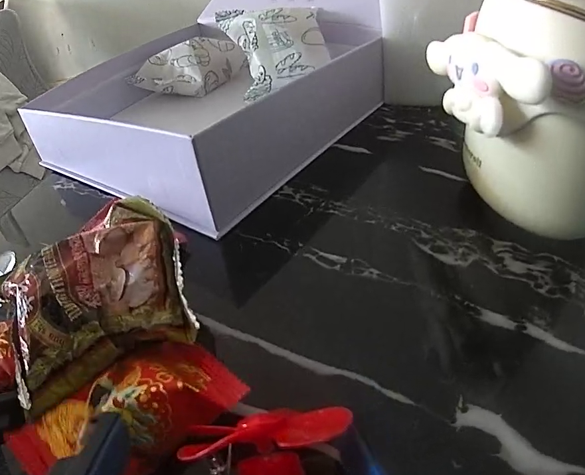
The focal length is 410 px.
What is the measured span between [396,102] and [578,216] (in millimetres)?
185

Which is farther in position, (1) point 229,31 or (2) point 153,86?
(2) point 153,86

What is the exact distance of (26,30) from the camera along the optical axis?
0.845m

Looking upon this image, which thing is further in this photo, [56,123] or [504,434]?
[56,123]

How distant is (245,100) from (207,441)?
25.8cm

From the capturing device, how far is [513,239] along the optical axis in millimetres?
194

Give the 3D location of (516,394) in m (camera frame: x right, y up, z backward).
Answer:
(0.088, -0.055, -0.131)

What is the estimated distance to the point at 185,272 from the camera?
0.191 metres

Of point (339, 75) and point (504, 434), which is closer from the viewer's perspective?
point (504, 434)

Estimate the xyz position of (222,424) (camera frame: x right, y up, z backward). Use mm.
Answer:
(-24, -66, -132)

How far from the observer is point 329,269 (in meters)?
0.186

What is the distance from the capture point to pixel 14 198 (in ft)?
2.343

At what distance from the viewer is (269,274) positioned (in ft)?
0.610

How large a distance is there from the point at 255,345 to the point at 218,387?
33 millimetres

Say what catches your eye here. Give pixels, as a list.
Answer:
- red fan (271, 448)

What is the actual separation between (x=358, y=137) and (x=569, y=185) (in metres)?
0.151

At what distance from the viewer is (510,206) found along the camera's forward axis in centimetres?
18.7

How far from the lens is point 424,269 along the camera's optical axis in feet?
0.595
